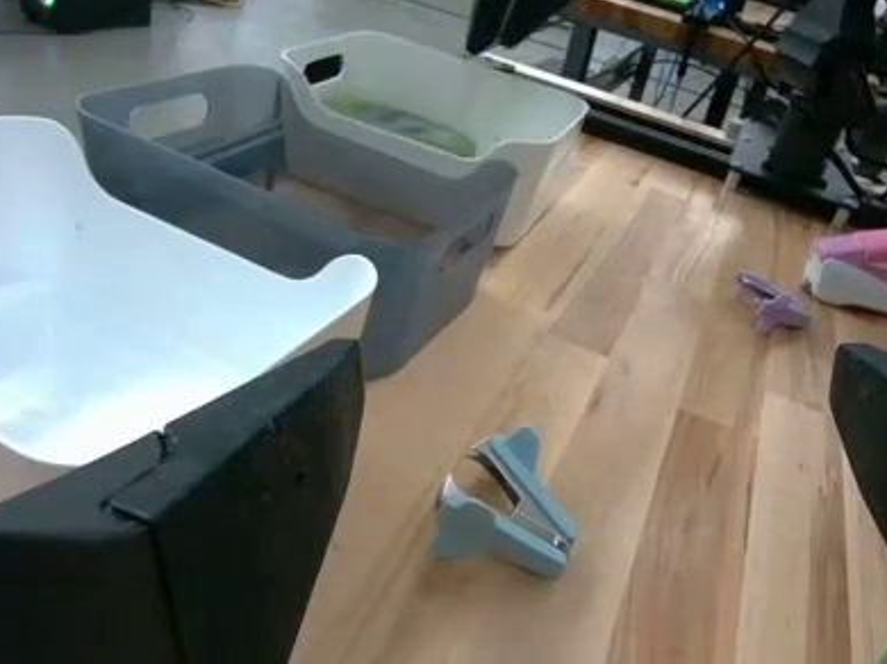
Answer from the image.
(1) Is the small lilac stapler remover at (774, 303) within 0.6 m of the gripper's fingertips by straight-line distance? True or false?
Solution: True.
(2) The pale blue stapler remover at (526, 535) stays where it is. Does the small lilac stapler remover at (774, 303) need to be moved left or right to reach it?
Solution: left
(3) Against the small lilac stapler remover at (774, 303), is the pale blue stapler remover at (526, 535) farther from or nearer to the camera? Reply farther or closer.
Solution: closer
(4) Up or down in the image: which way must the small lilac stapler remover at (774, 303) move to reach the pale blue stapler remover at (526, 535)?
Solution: down
